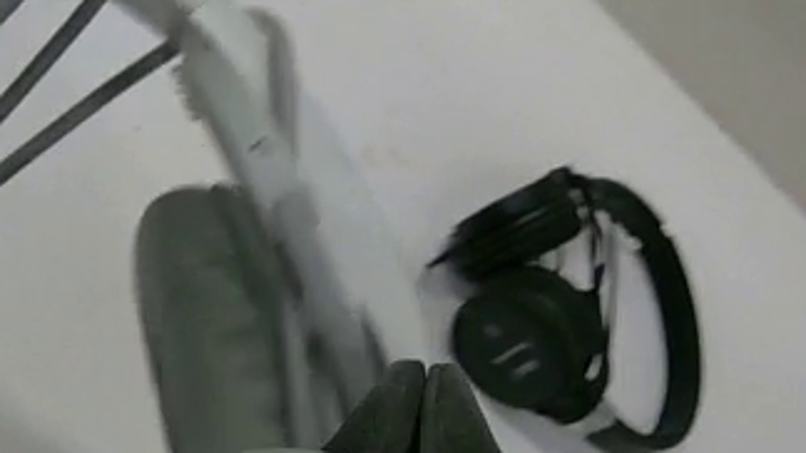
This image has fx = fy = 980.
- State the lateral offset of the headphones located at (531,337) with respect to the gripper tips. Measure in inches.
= right: 1.4
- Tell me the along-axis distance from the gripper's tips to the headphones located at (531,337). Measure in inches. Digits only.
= 7.3
